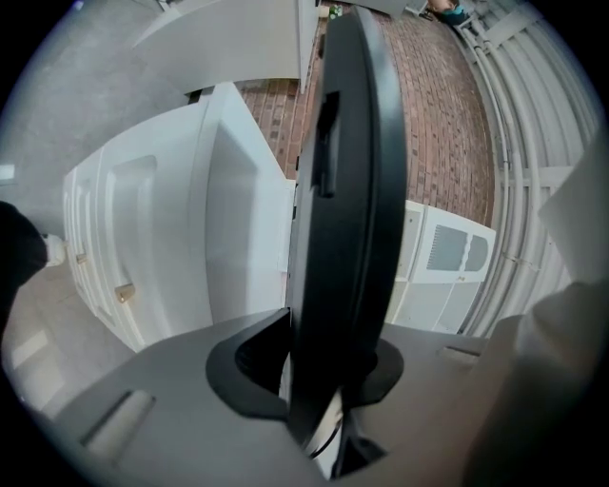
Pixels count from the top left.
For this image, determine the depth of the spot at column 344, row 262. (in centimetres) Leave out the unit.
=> 4.9
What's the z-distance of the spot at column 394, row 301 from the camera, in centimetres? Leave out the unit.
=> 54.0
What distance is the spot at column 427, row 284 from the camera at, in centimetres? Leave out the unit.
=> 66.2
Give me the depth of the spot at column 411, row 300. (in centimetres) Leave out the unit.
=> 76.4
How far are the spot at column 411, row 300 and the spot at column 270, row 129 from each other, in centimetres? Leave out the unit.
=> 132.9
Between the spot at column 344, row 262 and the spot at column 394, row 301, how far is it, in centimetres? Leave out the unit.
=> 67.2
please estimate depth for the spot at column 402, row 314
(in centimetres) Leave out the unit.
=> 78.8
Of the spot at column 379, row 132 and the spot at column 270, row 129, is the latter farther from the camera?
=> yes
